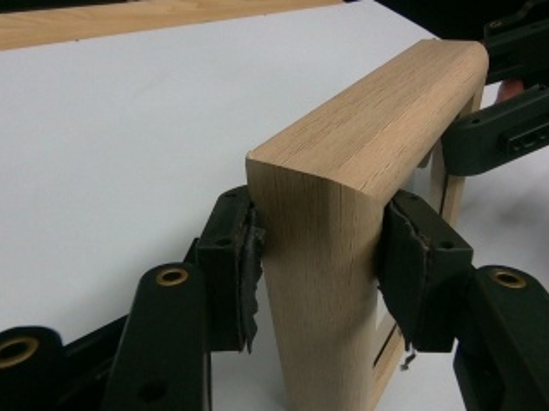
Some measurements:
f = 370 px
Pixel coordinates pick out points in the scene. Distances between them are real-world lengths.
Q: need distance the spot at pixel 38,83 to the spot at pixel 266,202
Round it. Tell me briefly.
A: Around 25 centimeters, point to point.
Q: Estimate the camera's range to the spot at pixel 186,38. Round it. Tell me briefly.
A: Close to 34 centimeters.
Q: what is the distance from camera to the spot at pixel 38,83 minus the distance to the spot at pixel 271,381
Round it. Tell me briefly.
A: The spot at pixel 38,83 sits 10 centimeters further back.
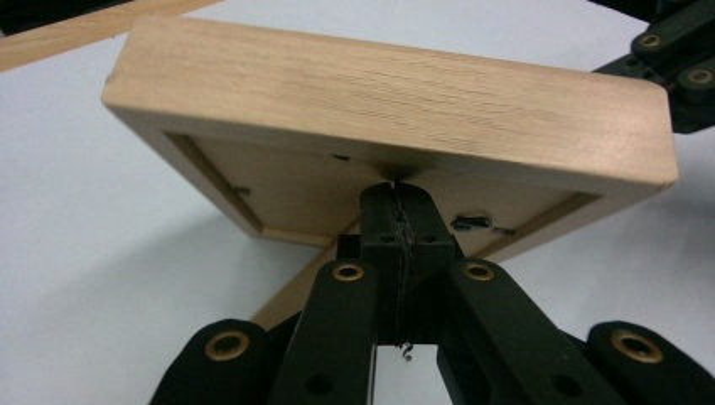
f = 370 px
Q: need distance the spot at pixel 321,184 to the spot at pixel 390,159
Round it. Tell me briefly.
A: Around 3 centimeters, point to point.
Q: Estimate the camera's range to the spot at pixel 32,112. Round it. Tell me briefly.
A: Close to 24 centimeters.
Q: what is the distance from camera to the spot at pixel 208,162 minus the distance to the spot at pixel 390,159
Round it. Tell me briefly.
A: The spot at pixel 208,162 sits 2 centimeters further back.
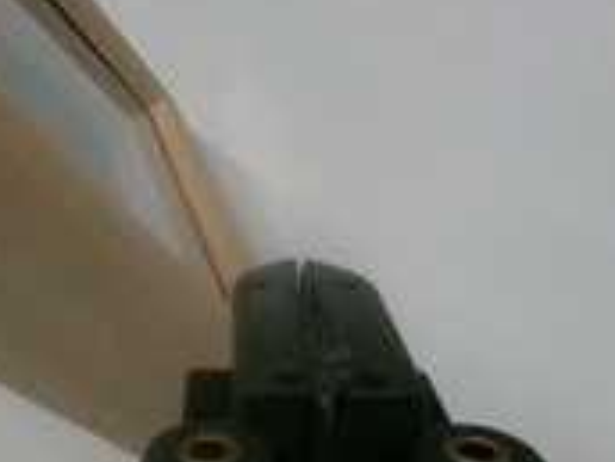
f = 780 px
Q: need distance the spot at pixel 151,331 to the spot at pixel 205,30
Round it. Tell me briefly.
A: Around 21 centimeters, point to point.
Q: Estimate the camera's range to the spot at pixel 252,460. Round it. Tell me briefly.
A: Close to 7 centimeters.
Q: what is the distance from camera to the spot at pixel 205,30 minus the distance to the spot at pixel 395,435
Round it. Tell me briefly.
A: The spot at pixel 205,30 sits 21 centimeters further back.
